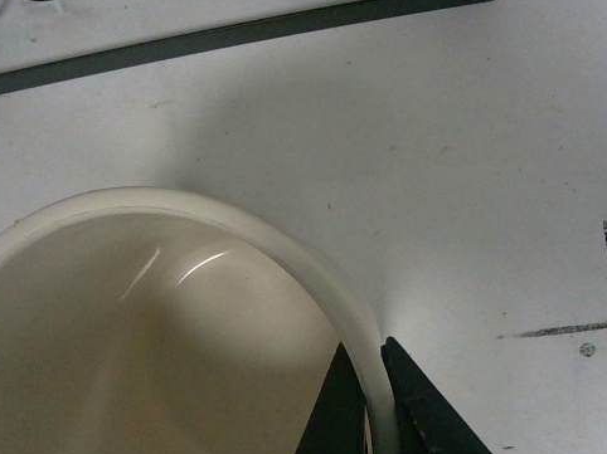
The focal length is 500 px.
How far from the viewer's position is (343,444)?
0.069 meters

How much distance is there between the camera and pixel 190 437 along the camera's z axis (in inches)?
6.12

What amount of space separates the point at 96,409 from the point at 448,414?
0.105 metres

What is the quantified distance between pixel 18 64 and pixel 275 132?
0.109 meters

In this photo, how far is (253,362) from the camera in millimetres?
159

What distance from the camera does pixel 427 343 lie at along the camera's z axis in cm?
17.4

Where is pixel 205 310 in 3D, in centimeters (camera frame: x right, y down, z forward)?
(-3.1, 2.7, 16.1)

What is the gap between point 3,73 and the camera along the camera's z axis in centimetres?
19.6

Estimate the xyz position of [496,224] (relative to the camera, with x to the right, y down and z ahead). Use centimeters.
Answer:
(6.7, -0.1, 17.4)

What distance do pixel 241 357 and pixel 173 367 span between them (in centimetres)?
2.2

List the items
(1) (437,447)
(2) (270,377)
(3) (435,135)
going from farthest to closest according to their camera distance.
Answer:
(3) (435,135) > (2) (270,377) > (1) (437,447)

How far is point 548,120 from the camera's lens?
0.574 ft

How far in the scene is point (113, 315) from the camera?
145mm

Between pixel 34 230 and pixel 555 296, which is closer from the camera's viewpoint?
pixel 34 230

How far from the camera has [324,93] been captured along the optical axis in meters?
0.186

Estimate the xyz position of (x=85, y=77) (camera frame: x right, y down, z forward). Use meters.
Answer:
(-0.087, -0.060, 0.201)

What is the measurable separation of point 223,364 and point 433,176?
3.81 inches

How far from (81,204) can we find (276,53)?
0.125m

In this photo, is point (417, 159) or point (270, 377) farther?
point (417, 159)

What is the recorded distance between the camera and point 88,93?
0.654ft

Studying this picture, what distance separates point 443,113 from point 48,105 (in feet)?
0.506

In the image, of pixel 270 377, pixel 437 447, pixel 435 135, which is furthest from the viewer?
pixel 435 135
